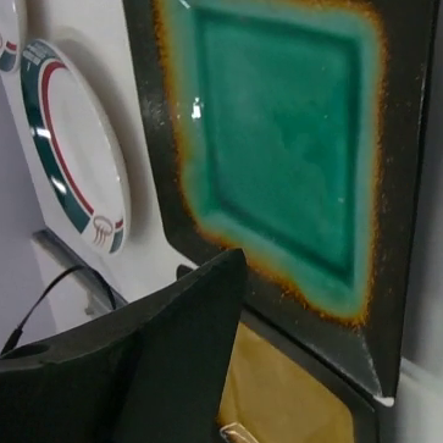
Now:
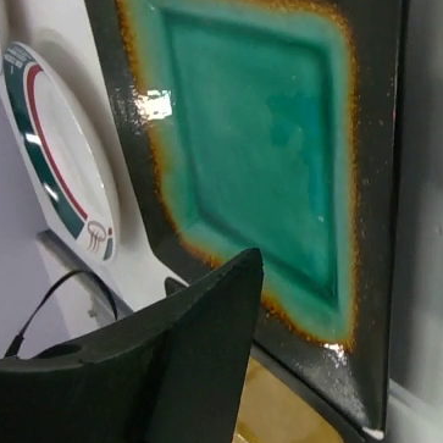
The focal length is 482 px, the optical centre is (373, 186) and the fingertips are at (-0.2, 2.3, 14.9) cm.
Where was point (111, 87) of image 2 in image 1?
[141, 80]
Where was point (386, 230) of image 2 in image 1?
[409, 200]
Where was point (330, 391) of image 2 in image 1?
[341, 364]
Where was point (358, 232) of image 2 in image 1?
[378, 207]
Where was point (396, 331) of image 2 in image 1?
[409, 303]
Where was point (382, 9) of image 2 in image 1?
[414, 6]
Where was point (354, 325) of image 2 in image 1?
[369, 298]
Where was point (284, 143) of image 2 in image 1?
[309, 130]
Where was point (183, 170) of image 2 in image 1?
[204, 159]
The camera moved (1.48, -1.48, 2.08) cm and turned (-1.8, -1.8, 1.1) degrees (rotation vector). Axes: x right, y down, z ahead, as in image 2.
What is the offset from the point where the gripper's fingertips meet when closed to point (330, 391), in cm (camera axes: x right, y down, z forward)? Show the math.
In image 1: (341, 364)
Lens distortion: small
Without the rotation = (341, 364) rotated by (1.8, 1.8, -1.1) degrees = (360, 347)
Shift in y = 347 - 391 = -44 px
Pixels from centre = 347 - 186 = 161 px
Depth = (focal length * move down - pixels from centre * move ahead) / shift = (482 * (-1.48) - 161 * 2.08) / (-44) = (-713.36 - 334.88) / (-44) = -1048.24 / (-44) = 23.8 cm
Right of the camera = (x - centre x) * depth / focal length = (330 - 373) * 23.8 / 482 = -2.1 cm
Down from the camera = (y - centre y) * depth / focal length = (391 - 186) * 23.8 / 482 = 10.1 cm
Offset = (right, down, depth) - fingertips = (-2.1, 10.1, 23.8) - (-0.2, 2.3, 14.9) = (-1.9, 7.8, 8.9) cm
Between the fingers? no
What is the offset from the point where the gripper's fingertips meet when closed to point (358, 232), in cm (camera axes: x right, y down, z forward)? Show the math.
In image 1: (378, 207)
Lens distortion: small
Without the rotation = (378, 207) rotated by (1.8, 1.8, -1.1) degrees = (393, 192)
Shift in y = 192 - 232 = -40 px
Pixels from centre = 192 - 186 = 6 px
Depth = (focal length * move down - pixels from centre * move ahead) / shift = (482 * (-1.48) - 6 * 2.08) / (-40) = (-713.36 - 12.48) / (-40) = -725.84 / (-40) = 18.1 cm
Right of the camera = (x - centre x) * depth / focal length = (358 - 373) * 18.1 / 482 = -0.6 cm
Down from the camera = (y - centre y) * depth / focal length = (232 - 186) * 18.1 / 482 = 1.7 cm
Offset = (right, down, depth) - fingertips = (-0.6, 1.7, 18.1) - (-0.2, 2.3, 14.9) = (-0.4, -0.6, 3.2) cm
Between the fingers? no
